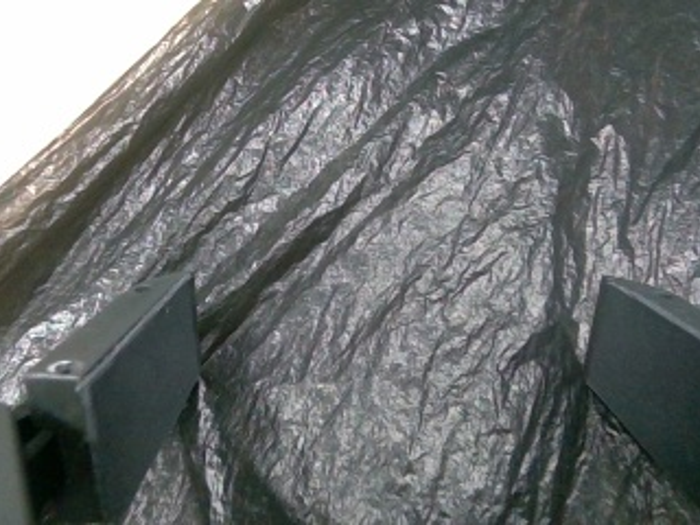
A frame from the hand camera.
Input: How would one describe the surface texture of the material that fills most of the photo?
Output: The surface is shiny and heavily wrinkled, with many creases and folds.
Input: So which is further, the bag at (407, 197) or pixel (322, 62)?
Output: That would be pixel (322, 62).
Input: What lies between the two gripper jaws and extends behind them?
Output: A sheet of thin plastic lies between the jaws and extends behind them.
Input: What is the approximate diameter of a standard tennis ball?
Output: About 6.7 centimetres
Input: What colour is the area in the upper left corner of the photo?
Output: The area in the upper left corner is white.
